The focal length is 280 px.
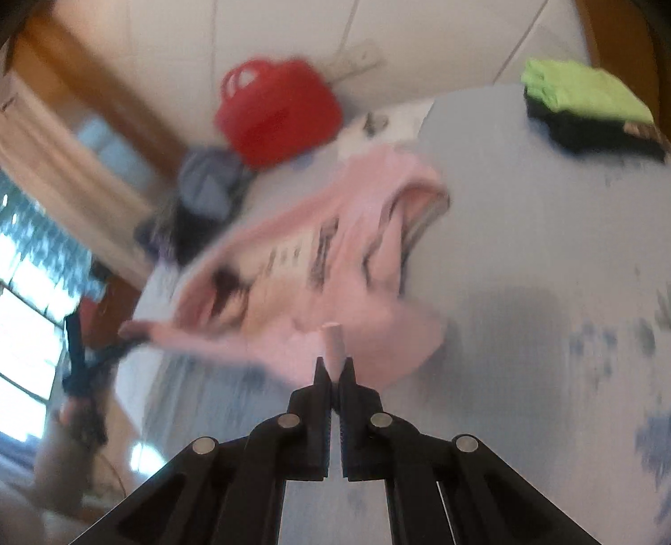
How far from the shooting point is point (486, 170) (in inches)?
13.03

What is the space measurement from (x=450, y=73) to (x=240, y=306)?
2.633ft

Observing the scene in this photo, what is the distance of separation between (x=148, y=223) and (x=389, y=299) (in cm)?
80.2

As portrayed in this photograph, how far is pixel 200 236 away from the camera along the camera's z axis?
26.79 inches

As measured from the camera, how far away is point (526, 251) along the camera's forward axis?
24.1 centimetres

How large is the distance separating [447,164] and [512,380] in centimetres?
32.3

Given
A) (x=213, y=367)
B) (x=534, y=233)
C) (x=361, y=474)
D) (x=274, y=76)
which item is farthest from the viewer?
(x=274, y=76)

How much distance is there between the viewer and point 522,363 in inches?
7.45

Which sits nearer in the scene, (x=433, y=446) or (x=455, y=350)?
(x=433, y=446)

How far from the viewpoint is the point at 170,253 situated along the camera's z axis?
2.399ft

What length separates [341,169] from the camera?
0.505m

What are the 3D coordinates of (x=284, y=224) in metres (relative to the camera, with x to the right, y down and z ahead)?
(-0.093, -0.089, 0.494)

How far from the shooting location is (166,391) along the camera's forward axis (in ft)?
1.434

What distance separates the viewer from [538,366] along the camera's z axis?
17.9 cm

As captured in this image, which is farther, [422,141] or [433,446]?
[422,141]

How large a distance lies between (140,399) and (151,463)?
18.5cm

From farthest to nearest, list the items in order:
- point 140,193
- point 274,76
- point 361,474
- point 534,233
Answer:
point 140,193 > point 274,76 > point 534,233 > point 361,474

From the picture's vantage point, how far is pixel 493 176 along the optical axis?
31.9cm

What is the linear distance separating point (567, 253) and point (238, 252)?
21.39 inches

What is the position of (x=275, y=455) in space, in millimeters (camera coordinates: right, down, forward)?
(-16, 49, 60)

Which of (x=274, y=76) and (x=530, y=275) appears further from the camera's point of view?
(x=274, y=76)

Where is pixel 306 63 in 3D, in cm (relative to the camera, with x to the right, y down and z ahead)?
(-7.2, -52.5, 53.6)

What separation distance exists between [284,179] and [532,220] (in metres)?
0.546
